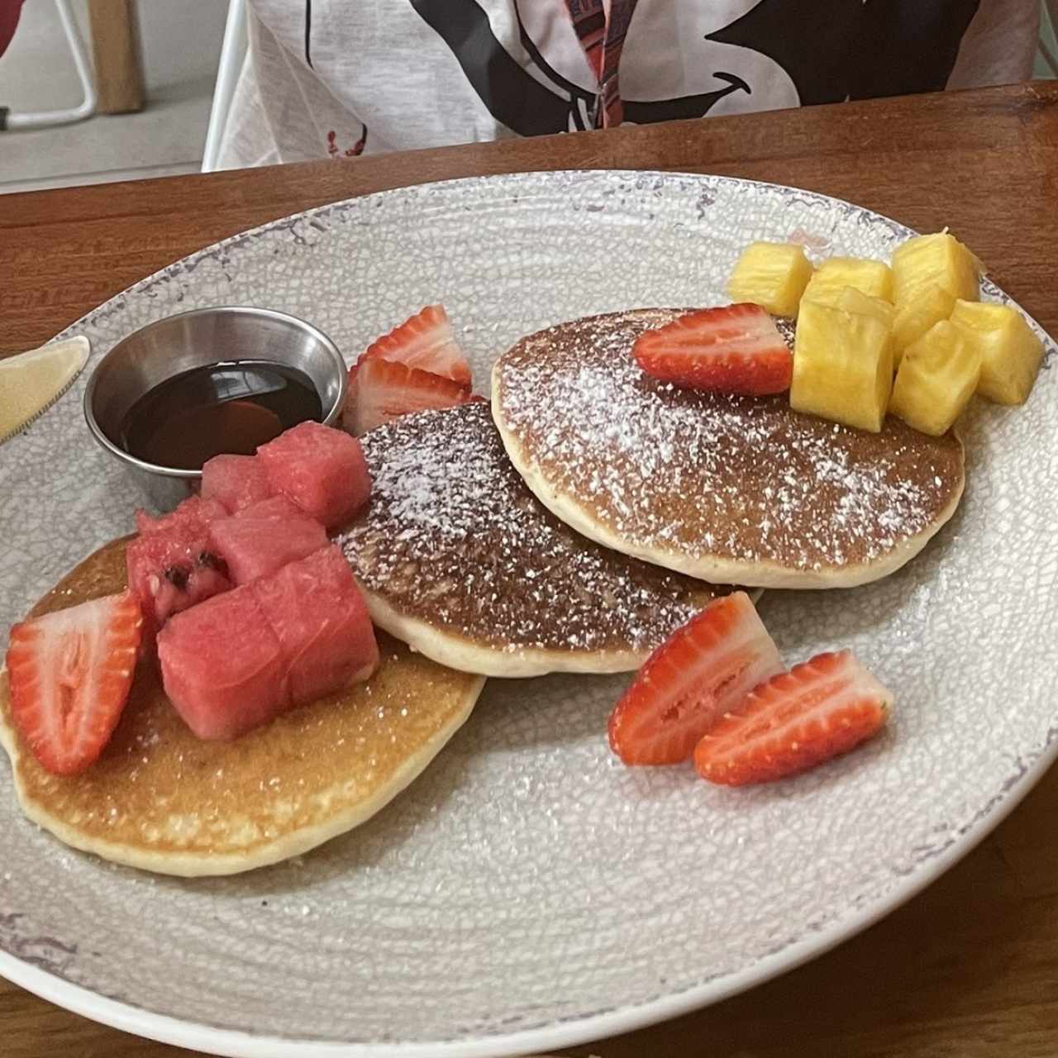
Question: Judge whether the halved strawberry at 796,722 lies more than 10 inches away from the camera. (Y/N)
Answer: Y

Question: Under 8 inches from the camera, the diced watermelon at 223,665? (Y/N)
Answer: N

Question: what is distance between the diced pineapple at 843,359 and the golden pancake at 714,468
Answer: It's about 1.6 inches.

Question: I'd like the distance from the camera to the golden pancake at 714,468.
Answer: Maybe 16.1 inches.

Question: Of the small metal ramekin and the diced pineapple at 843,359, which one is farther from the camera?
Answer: The small metal ramekin, it's more distant.

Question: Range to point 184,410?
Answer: 18.3 inches from the camera.

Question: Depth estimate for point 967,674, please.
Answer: Close to 15.2 inches.

